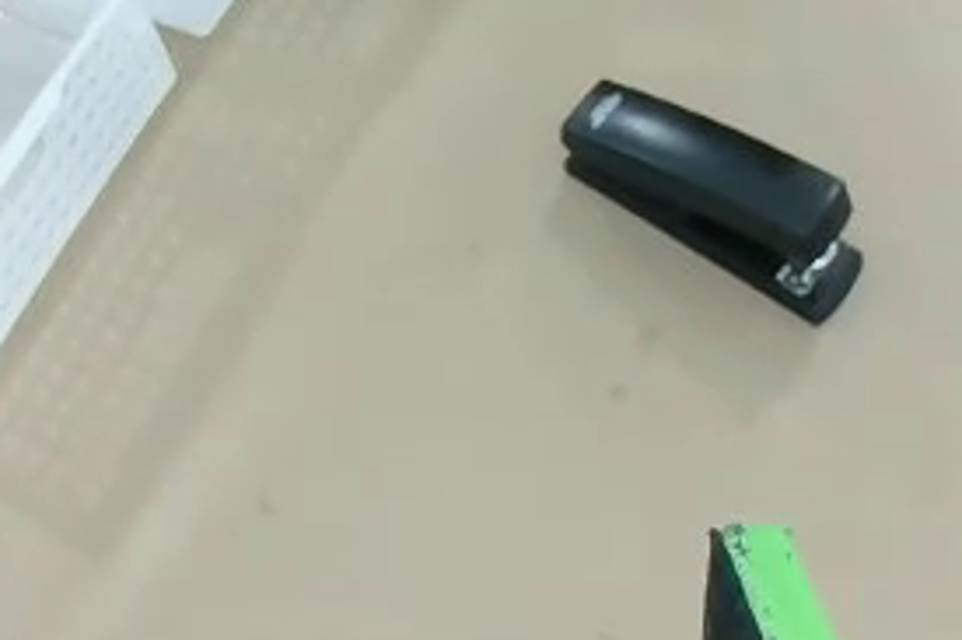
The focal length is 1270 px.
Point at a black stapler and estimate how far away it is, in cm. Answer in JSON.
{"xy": [739, 201], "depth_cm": 42.2}
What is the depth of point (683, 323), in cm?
46.1
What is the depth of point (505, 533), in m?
0.44
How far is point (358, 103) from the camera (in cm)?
53.4
